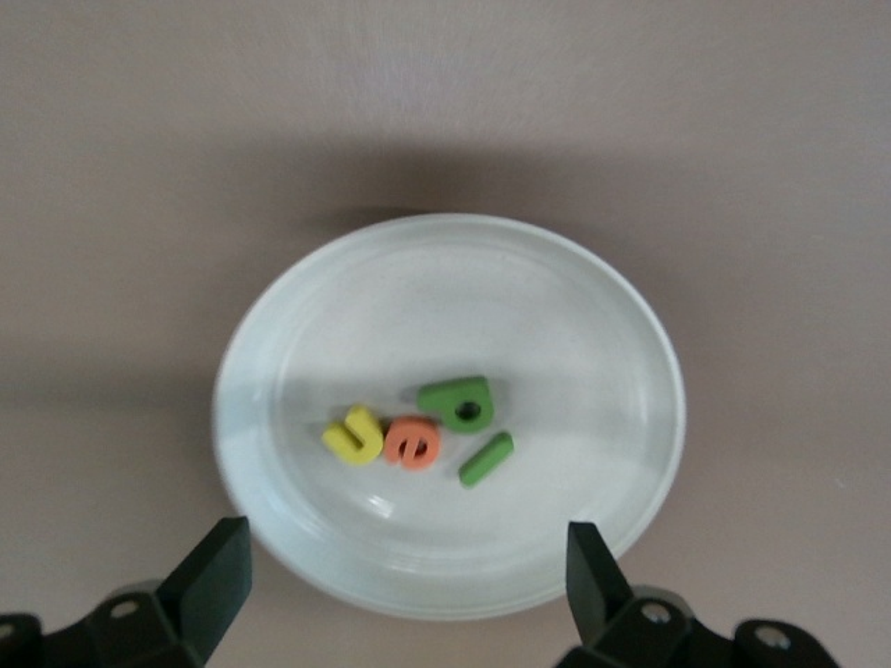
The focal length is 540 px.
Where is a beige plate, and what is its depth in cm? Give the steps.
Position in the image: (614, 347)
Opposite edges: (213, 417), (685, 417)
Span in pixels = 685 - 213 = 472 px
True span ≈ 19.8 cm
Depth = focal length × true span / span in pixels = 540 × 19.8 / 472 = 22.7 cm
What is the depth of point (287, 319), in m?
0.222
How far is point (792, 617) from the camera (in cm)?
30.2
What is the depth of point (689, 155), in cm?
21.3
